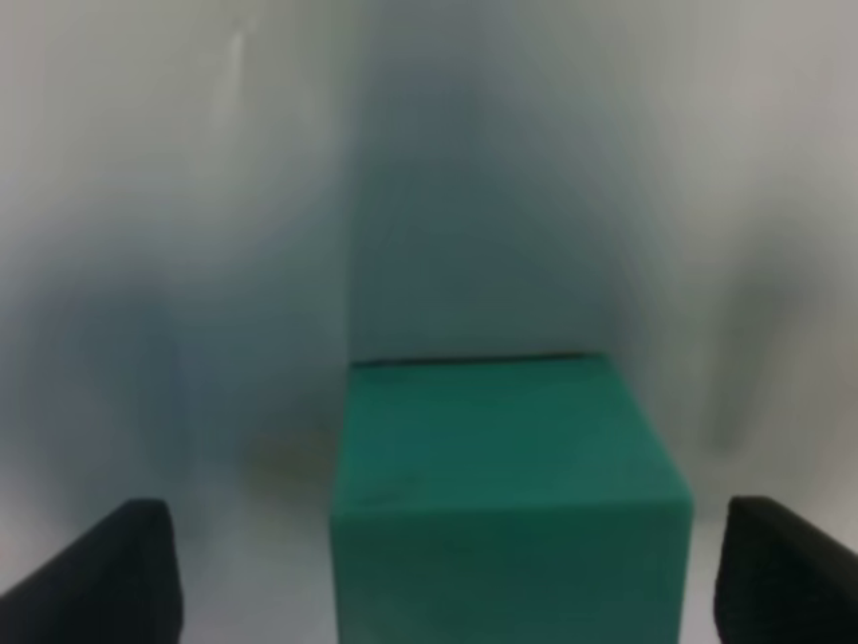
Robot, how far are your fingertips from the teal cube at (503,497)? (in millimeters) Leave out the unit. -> 32
